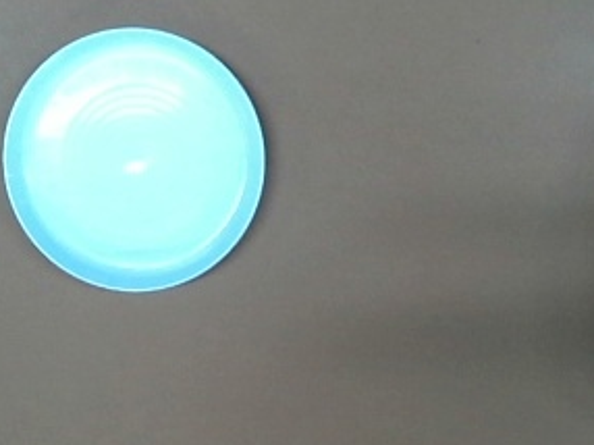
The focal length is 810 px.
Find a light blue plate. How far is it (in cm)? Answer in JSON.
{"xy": [133, 154], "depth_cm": 57.9}
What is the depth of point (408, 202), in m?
0.586
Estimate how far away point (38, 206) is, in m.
0.584
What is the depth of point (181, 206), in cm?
58.3
